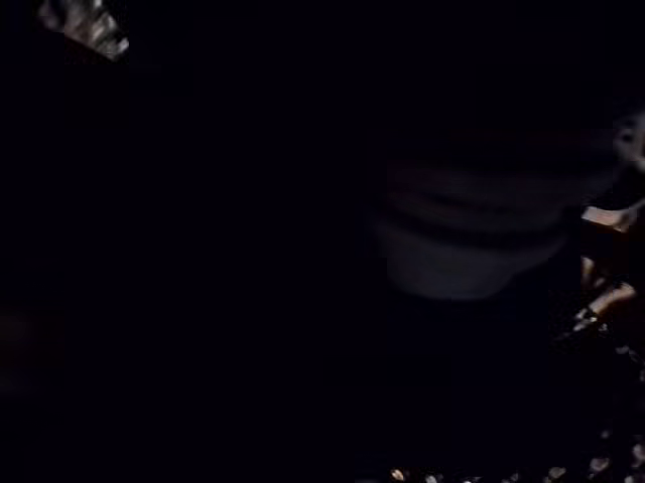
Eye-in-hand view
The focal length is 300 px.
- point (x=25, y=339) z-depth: 7 centimetres
